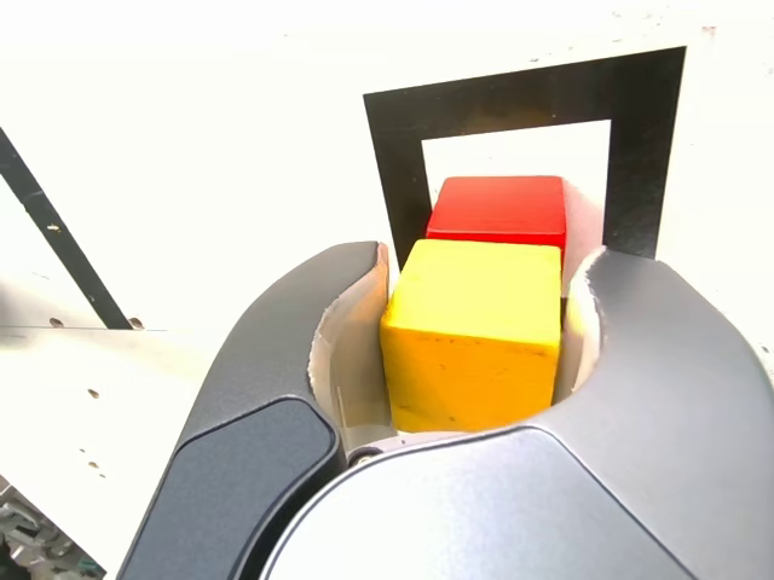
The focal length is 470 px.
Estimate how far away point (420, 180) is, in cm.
17.6
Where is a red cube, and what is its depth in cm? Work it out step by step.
Pixel: (498, 208)
Edges: (437, 201), (565, 216)
Apparent size = √((565 − 437)² + (216 − 201)²) = 129 px
True size ≈ 4.1 cm
Distance = focal length × true size / apparent size = 470 × 4.1 / 129 = 14.9 cm
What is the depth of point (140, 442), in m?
0.361
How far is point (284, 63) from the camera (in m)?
0.163
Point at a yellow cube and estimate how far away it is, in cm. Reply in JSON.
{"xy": [471, 332], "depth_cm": 9.9}
